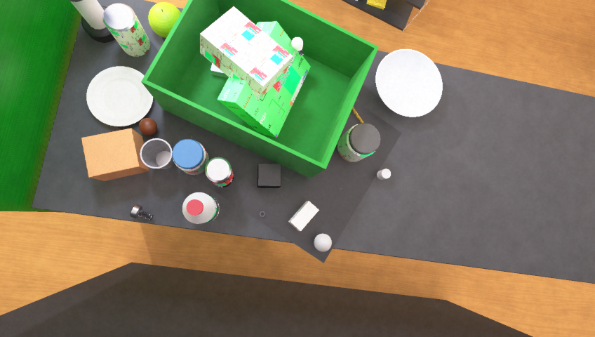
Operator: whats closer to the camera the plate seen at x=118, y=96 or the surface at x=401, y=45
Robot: plate seen at x=118, y=96
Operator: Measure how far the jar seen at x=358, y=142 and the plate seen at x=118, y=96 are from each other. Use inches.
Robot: 22.8
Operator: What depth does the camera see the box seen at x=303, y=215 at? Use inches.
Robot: 31.3
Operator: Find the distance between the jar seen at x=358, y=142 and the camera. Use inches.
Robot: 30.4
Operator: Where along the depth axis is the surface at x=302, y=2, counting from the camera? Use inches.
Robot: 73.2
